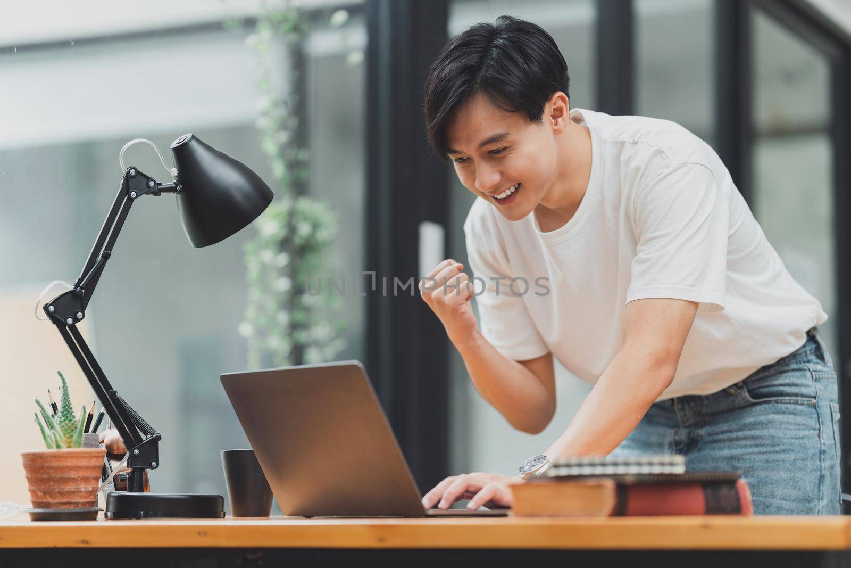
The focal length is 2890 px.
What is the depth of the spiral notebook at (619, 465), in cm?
389.8
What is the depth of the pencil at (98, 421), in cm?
449.4
